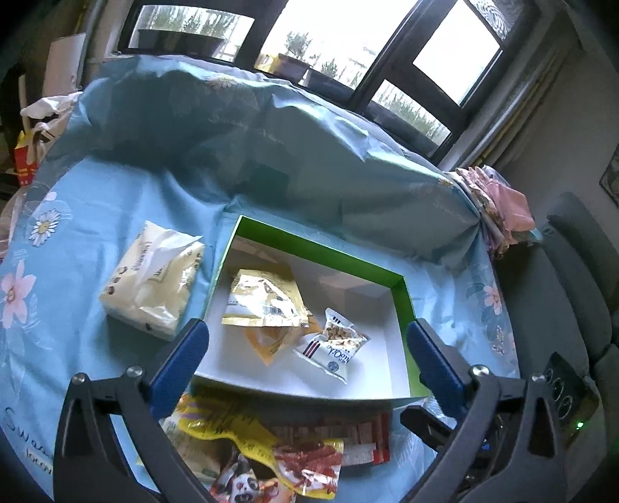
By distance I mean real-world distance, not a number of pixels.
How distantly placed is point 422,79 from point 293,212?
3.554 ft

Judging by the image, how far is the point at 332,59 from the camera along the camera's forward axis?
860 mm

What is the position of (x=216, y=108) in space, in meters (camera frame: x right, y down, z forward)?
(-0.177, -0.274, 0.361)

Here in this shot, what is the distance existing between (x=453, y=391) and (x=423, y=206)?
590 mm

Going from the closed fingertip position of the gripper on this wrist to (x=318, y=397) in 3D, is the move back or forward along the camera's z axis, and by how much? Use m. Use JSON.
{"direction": "forward", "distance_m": 0.048}

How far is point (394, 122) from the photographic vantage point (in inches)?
44.70

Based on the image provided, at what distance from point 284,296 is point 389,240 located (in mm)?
360

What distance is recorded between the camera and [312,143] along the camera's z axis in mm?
442

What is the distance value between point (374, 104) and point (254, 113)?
93.3 cm

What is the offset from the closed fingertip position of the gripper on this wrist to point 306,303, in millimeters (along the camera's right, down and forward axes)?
(-6, 38, 205)

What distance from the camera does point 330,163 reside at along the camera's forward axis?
18.32 inches

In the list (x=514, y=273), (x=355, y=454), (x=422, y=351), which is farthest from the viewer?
(x=514, y=273)

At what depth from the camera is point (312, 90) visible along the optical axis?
3.207ft

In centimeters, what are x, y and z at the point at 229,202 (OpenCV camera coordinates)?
(-14.0, -8.7, 38.5)

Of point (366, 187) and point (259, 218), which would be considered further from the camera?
point (366, 187)

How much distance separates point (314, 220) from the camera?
0.47m

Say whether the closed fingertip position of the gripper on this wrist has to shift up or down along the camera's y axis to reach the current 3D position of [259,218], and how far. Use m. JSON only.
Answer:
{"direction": "up", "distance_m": 0.096}

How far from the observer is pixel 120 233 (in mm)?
245

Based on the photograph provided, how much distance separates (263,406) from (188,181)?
364mm

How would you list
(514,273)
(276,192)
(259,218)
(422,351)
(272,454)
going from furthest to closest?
(514,273), (276,192), (259,218), (272,454), (422,351)

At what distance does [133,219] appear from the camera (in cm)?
26.8

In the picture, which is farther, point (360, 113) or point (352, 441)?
point (360, 113)

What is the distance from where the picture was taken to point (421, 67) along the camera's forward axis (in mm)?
837

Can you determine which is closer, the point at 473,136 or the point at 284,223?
the point at 284,223

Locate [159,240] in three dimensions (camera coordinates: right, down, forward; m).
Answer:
(-0.158, -0.014, 0.211)

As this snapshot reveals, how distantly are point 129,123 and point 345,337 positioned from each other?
558 millimetres

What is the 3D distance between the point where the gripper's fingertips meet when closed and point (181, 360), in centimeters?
7.4
